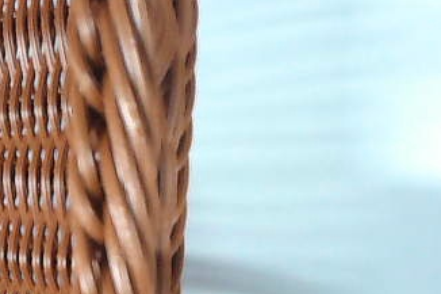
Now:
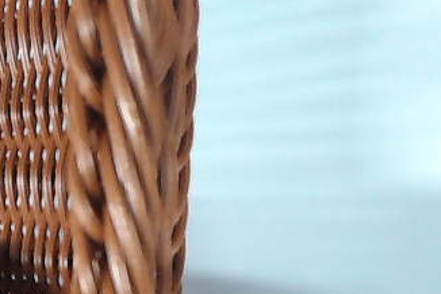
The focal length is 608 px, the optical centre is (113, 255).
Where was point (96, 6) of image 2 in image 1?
moved
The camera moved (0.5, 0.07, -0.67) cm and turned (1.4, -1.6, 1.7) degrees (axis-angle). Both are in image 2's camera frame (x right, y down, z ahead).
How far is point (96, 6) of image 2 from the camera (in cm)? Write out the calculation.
Same point in image 1: it moved, so can't triangulate
Depth by eye ≈ 10.1 cm
